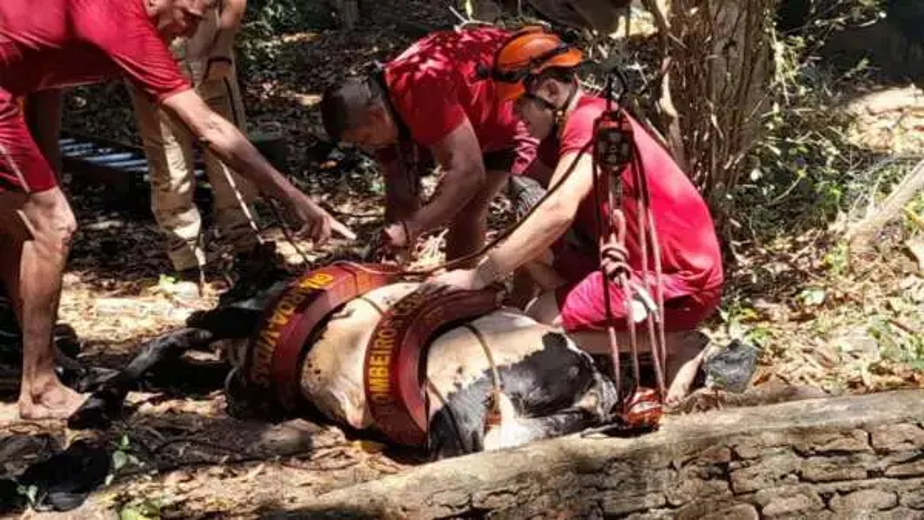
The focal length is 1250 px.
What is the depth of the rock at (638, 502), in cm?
393.8
